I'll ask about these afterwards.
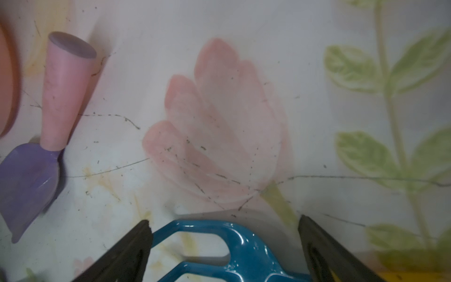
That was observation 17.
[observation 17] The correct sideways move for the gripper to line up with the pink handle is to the left.
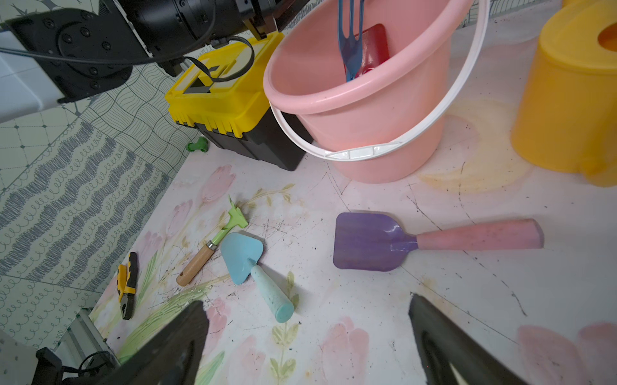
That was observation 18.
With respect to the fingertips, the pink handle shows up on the right side of the frame.
